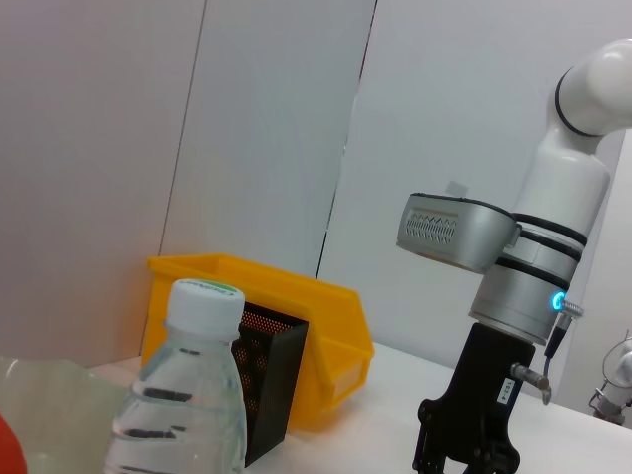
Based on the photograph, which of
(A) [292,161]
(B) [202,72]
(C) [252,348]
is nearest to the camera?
(C) [252,348]

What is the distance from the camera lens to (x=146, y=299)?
2.182ft

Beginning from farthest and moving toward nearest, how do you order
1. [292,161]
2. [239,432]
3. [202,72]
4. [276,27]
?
1. [292,161]
2. [276,27]
3. [202,72]
4. [239,432]

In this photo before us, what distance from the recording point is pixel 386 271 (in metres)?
1.002

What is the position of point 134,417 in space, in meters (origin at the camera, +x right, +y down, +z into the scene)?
(-0.076, 0.076, 0.256)

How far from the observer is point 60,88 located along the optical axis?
504mm

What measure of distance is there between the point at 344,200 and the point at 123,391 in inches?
25.13

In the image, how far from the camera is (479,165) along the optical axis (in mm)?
944

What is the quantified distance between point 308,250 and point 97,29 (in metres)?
0.551

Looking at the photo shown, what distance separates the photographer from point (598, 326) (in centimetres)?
237.7

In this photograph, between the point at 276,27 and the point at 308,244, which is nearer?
the point at 276,27

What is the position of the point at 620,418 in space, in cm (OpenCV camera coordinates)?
(94.3, 56.4, 191.3)

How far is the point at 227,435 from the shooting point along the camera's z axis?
0.856ft

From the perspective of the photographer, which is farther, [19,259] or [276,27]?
[276,27]

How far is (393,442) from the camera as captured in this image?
1.989 feet

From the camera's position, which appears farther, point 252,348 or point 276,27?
point 276,27

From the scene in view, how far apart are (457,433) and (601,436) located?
1.370ft

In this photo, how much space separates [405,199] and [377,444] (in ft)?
1.590

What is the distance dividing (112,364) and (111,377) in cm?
3.5

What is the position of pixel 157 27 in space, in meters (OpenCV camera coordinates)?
(-0.153, -0.202, 0.588)

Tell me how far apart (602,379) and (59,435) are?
7.700ft

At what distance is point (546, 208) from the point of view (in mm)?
455

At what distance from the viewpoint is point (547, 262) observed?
1.438ft
